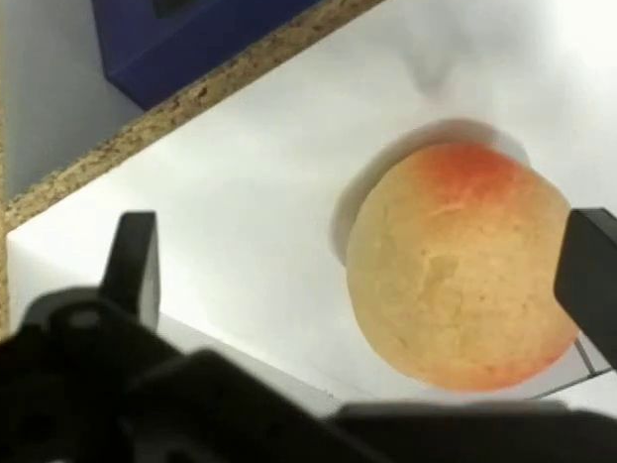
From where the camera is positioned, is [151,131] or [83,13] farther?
[83,13]

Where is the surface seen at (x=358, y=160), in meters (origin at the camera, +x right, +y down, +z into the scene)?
(0.015, -0.023, 0.232)

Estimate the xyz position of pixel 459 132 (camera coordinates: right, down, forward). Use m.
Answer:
(0.047, -0.031, 0.233)

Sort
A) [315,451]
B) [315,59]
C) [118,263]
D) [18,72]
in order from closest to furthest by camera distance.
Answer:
1. [315,451]
2. [118,263]
3. [315,59]
4. [18,72]

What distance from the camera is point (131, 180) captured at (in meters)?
0.216

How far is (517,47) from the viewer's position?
0.214 meters

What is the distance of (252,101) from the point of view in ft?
0.670

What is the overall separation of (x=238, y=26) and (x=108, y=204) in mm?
137

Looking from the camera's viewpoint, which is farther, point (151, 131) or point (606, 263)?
point (151, 131)

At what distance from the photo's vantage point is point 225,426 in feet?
0.263

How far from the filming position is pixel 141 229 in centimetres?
13.9

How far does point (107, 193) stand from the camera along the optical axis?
217 millimetres

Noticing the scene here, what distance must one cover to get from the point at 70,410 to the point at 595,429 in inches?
2.71

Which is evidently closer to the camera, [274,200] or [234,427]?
[234,427]

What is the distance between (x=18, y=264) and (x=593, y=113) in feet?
0.622

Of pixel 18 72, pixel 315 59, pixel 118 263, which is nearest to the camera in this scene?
pixel 118 263

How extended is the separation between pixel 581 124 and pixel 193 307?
0.149 m

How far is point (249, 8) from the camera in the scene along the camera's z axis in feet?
1.054

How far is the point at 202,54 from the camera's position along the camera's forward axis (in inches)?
13.04

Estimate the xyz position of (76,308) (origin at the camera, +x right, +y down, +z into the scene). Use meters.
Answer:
(-0.035, 0.012, 0.108)

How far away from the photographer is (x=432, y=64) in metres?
0.210

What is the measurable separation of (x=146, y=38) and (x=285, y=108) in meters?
0.148
